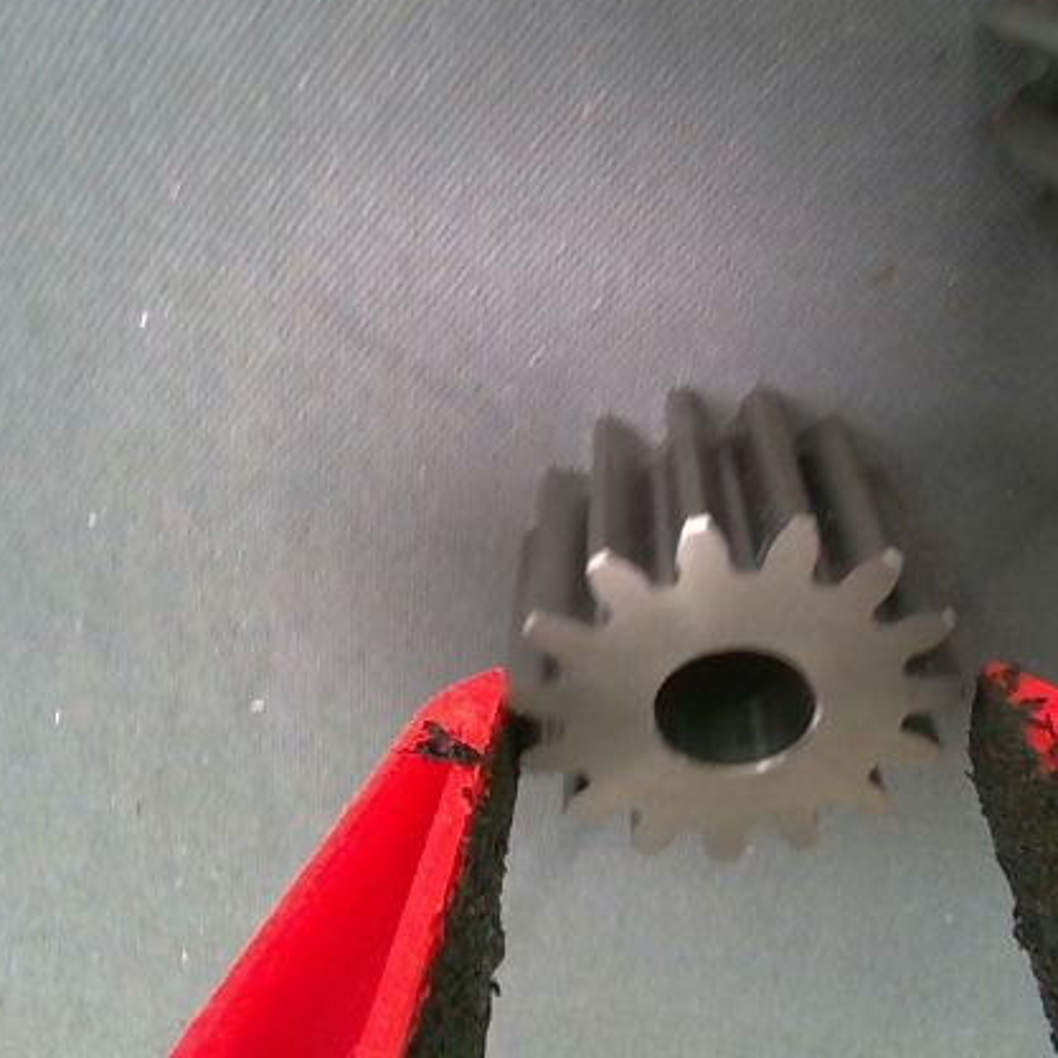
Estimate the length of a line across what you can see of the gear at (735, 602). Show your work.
Actual span ≈ 4.2 cm
Opposite edges: (735, 422), (735, 856)
Span in pixels = 856 - 422 = 434 px
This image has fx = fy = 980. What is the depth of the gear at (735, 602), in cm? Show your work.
Depth = focal length × actual span / span in pixels = 980 × 4.2 / 434 = 9.5 cm
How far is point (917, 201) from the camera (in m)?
0.092
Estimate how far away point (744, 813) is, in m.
0.091
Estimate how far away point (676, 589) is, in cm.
7.8
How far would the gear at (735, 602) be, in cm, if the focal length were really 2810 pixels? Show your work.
Depth = focal length × actual span / span in pixels = 2810 × 4.2 / 434 = 27.2 cm
